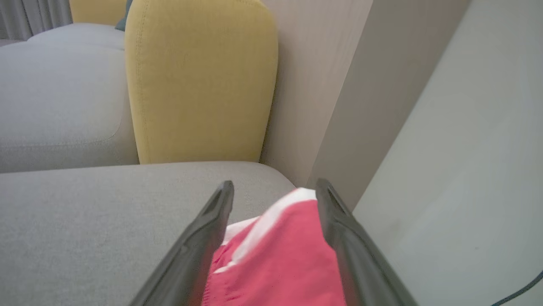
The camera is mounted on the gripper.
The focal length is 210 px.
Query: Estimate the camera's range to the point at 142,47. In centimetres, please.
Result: The point at 142,47 sits about 35.7 centimetres away.
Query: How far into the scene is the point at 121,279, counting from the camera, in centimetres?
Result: Around 20.3 centimetres.
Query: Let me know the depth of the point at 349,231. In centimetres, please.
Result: Estimated at 7.4 centimetres.
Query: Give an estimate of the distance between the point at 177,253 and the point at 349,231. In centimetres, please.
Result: About 5.9 centimetres apart.
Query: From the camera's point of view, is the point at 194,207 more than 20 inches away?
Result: No.
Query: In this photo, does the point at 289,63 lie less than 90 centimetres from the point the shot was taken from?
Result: Yes.
